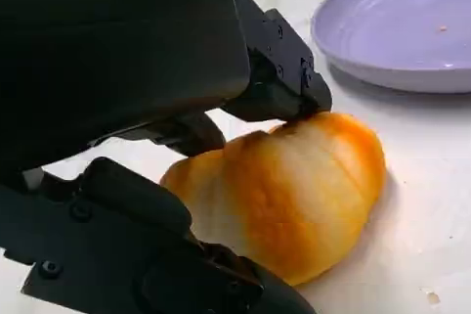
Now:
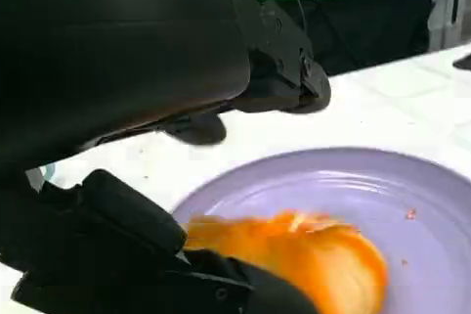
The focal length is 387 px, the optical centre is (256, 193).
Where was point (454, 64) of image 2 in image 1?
out of view
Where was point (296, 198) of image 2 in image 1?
out of view
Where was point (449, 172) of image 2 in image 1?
out of view
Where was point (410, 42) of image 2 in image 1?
out of view
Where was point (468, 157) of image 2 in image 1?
out of view
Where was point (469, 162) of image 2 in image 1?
out of view
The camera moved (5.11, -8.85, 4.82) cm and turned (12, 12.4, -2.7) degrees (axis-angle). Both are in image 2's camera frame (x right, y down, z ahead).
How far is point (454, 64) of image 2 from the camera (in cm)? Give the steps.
Same point in image 1: out of view, so can't triangulate
Depth by eye ≈ 52.2 cm
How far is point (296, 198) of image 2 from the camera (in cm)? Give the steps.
Same point in image 1: out of view, so can't triangulate
Depth by eye ≈ 28.9 cm
